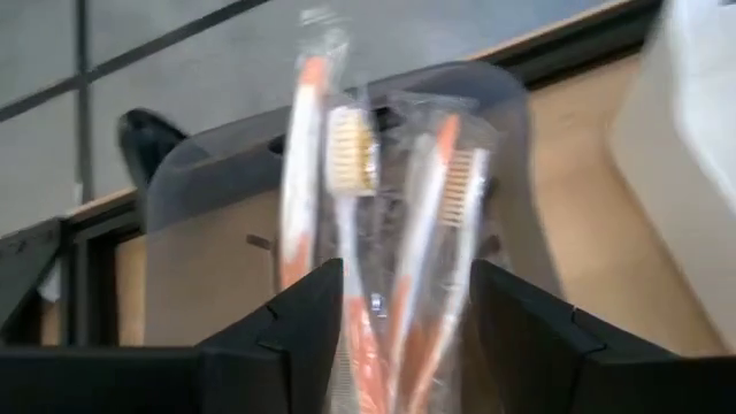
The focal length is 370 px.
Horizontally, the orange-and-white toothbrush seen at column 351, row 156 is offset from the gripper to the left.
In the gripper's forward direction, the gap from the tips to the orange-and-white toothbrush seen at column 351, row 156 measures 26 millimetres.
